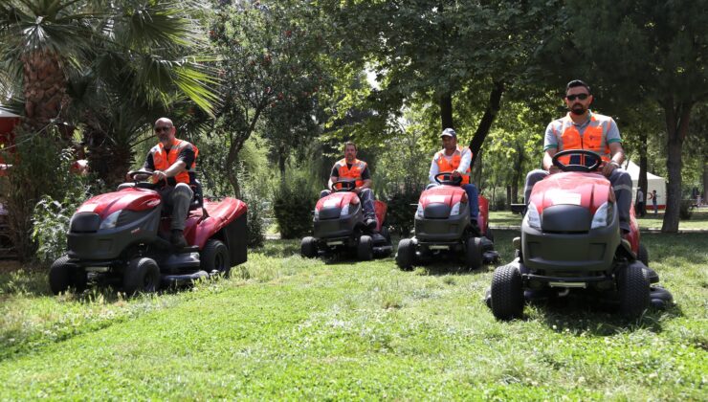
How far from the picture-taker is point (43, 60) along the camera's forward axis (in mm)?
9391

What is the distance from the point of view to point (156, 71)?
9.47 m

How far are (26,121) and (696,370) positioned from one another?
9733 millimetres

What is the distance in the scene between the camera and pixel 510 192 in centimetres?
5578

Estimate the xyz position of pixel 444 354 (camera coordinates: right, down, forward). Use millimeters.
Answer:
(609, 1034, 4082)

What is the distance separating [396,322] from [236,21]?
49.4ft

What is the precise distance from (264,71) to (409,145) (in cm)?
2010

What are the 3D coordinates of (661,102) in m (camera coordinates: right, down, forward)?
(7.86, -2.51, 15.48)

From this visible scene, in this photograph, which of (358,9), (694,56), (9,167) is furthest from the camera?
(358,9)

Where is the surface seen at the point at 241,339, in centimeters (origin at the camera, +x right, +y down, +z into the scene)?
(-86, 105, 462)

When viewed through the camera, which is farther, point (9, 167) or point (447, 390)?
point (9, 167)

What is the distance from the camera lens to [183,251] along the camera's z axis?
24.8 feet

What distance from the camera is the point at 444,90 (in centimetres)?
1514

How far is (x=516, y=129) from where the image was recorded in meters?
22.5

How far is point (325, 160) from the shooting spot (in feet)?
124

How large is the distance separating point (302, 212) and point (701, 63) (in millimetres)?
10760

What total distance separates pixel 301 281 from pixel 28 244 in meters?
4.69

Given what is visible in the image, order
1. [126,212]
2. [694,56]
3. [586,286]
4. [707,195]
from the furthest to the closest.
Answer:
[707,195] → [694,56] → [126,212] → [586,286]

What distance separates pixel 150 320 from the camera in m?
5.42

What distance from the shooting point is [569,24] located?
14.7m

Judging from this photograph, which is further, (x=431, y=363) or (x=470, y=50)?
(x=470, y=50)

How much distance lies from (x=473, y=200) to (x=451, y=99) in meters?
11.4

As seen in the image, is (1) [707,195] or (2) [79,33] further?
(1) [707,195]
